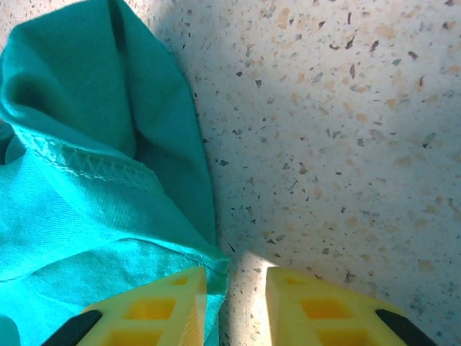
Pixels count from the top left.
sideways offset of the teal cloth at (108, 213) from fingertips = Left 0.036 m.
